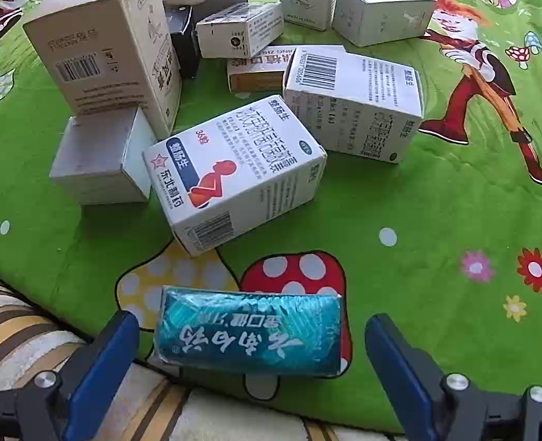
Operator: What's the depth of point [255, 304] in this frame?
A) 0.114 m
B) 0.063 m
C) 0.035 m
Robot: A)
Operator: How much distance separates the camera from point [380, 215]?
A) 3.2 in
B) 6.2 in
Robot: B)
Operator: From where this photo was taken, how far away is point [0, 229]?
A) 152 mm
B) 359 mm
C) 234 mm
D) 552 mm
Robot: A)
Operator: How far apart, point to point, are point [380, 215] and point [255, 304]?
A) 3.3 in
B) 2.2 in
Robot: A)
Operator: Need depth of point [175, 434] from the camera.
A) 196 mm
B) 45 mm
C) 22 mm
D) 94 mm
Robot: D)
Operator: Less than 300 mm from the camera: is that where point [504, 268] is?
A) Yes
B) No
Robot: A)
